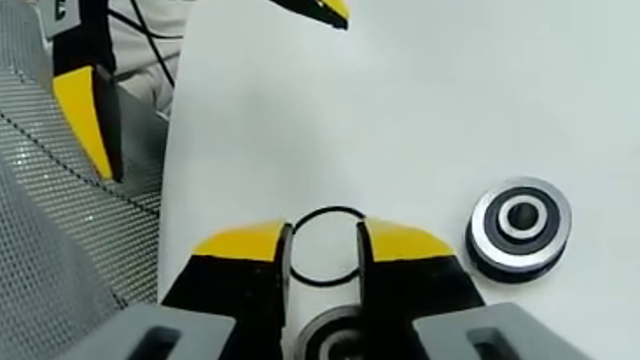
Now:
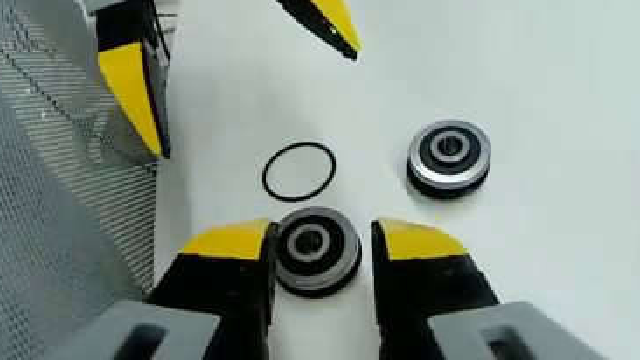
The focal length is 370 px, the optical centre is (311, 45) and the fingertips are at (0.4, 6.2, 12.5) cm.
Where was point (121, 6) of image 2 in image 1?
[76, 30]
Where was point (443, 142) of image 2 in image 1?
[514, 211]
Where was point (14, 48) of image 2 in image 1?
out of view
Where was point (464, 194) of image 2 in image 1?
[537, 274]
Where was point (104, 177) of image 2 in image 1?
[103, 222]
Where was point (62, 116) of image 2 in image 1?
[51, 160]
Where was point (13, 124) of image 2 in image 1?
out of view
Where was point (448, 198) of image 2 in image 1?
[517, 280]
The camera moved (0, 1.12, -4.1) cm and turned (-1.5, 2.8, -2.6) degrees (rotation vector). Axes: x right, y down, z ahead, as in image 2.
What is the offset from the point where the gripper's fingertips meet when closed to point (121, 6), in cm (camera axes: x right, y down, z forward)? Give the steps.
Same point in image 1: (76, 30)
Lens distortion: too large to triangulate
Depth by eye ~ 14.5 cm
Right of the camera ~ -8.3 cm
Down from the camera ~ -1.7 cm
From the fingertips = (right, down, depth) - fingertips = (-8.3, -1.7, 14.5) - (0.4, 6.2, 12.5) = (-8.7, -7.9, 2.0) cm
If I closed now, would that point be between the fingertips? no
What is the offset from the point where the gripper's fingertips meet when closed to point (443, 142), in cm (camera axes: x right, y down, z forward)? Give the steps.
Same point in image 1: (514, 211)
Lens distortion: too large to triangulate
Depth by eye ~ 17.1 cm
Right of the camera ~ 6.5 cm
Down from the camera ~ 4.8 cm
From the fingertips = (right, down, depth) - fingertips = (6.5, 4.8, 17.1) - (0.4, 6.2, 12.5) = (6.1, -1.4, 4.6) cm
If I closed now, would that point be between the fingertips? no
